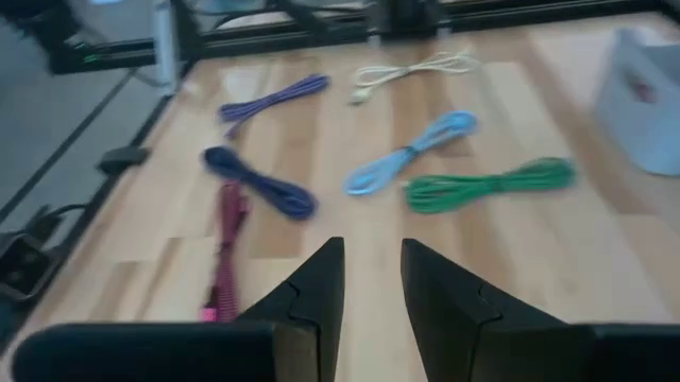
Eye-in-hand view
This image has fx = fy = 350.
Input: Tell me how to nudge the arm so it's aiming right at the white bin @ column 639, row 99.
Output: Move 25.4 cm right and 2.6 cm up.
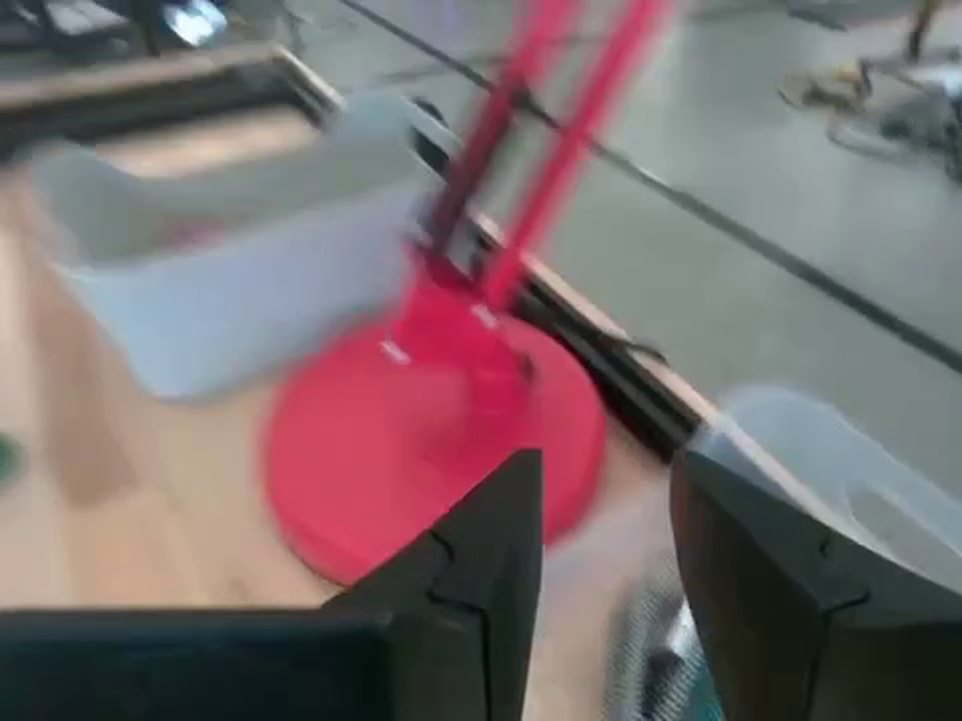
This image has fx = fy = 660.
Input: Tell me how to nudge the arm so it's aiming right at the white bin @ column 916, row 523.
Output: Move 10.3 cm right and 6.1 cm down.
